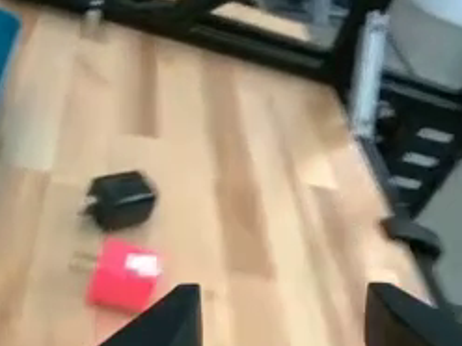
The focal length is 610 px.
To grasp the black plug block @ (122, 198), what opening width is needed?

roughly 4.8 cm

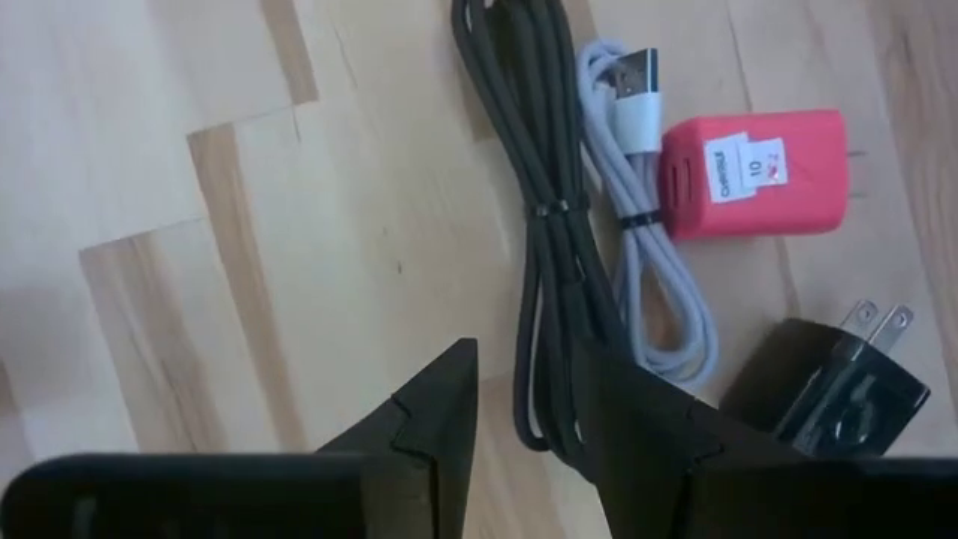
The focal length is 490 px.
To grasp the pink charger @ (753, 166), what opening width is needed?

roughly 3.1 cm

